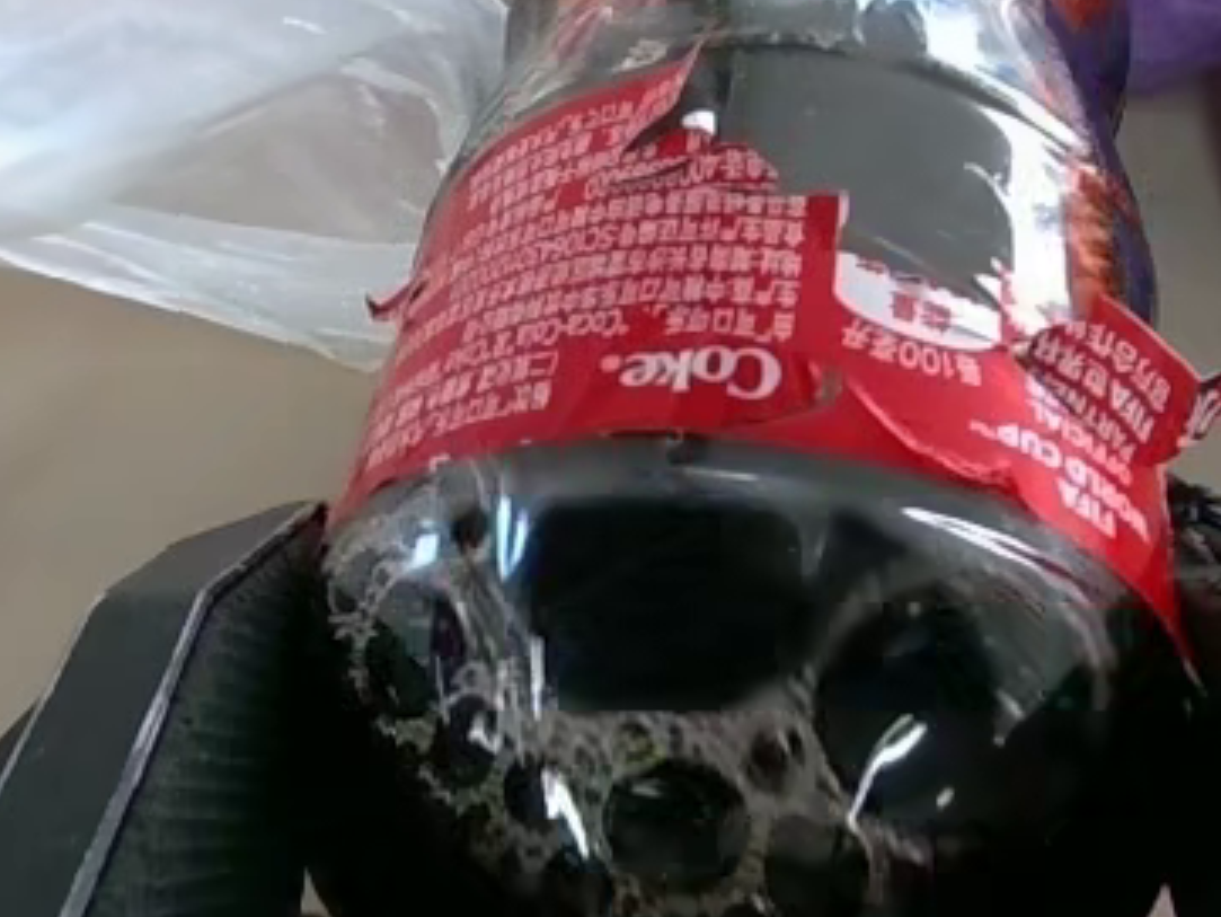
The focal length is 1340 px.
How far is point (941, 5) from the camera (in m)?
0.102
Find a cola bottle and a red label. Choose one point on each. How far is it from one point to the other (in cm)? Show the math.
Cola bottle: pixel (752, 742), depth ≈ 6.8 cm
Red label: pixel (607, 285), depth ≈ 8.1 cm
Offset in the image plane ≈ 2.6 cm
Depth offset = 8.1 - 6.8 = 1.3 cm
Distance = √(offset in the image plane² + depth offset²) = √(2.6² + 1.3²) = 2.9 cm
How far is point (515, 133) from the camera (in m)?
0.100
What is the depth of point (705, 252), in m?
0.081
